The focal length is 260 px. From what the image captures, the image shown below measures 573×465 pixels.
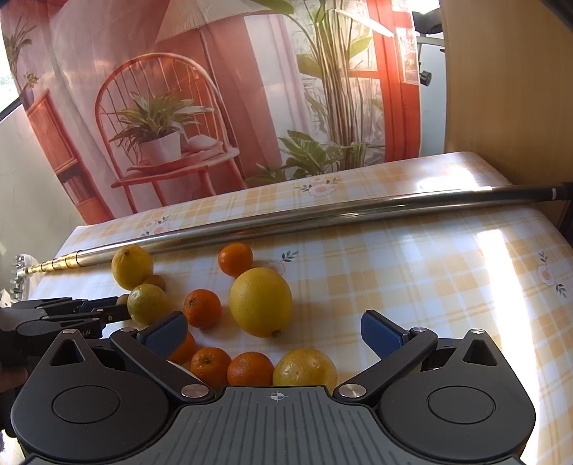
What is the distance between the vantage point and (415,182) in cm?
35.3

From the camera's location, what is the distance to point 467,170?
0.347 metres

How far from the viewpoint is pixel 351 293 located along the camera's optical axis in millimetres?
248

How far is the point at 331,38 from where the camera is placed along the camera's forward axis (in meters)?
0.452

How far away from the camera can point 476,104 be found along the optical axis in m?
0.343

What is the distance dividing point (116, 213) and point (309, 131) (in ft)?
2.392

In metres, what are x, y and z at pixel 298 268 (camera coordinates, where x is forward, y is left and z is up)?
(0.288, -0.026, -0.020)

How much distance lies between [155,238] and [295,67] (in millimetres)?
494

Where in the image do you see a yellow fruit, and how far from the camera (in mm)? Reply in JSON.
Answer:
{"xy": [304, 368], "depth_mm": 164}

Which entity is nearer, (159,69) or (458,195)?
(458,195)

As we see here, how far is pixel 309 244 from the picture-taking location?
31.0 centimetres

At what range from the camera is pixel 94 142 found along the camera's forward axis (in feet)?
2.188

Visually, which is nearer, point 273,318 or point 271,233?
point 273,318

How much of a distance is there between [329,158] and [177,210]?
427 millimetres

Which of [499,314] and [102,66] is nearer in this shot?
[499,314]

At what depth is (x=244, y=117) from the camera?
62.8cm

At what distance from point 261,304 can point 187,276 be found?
0.149 metres

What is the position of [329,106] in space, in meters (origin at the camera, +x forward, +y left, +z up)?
(0.579, -0.136, 0.351)

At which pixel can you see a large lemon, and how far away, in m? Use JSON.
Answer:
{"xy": [261, 302], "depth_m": 0.208}
